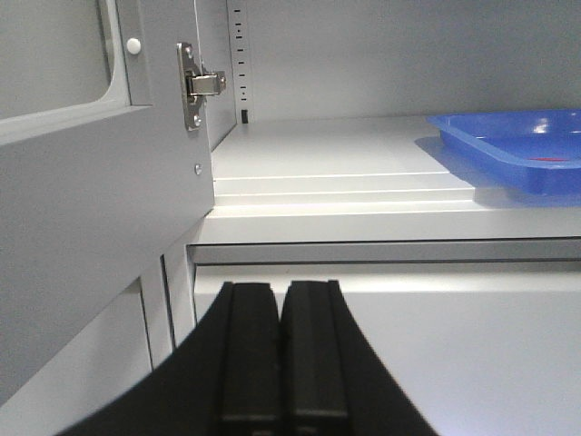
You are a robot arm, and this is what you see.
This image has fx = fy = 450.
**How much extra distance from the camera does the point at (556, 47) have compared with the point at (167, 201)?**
0.426 metres

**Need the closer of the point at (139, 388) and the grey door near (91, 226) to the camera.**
the point at (139, 388)

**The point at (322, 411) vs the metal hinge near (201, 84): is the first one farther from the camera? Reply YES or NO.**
NO

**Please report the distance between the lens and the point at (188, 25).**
0.318 metres

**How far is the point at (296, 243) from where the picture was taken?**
0.371 metres

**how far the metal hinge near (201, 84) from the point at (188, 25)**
0.040 metres

